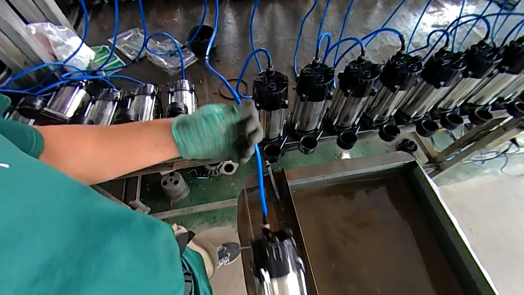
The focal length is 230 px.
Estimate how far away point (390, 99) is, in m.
0.637
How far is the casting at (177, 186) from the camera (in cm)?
142.3
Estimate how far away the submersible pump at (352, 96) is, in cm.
68.6
